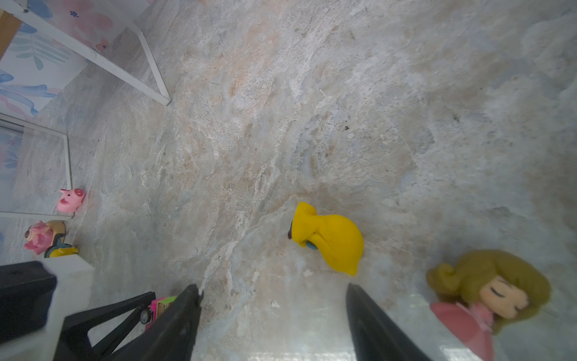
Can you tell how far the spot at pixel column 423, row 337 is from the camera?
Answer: Roughly 138 mm.
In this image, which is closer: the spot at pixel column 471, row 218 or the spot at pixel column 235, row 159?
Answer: The spot at pixel column 471, row 218.
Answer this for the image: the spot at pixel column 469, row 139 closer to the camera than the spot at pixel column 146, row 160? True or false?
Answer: True.
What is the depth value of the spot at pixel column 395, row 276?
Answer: Roughly 151 mm.
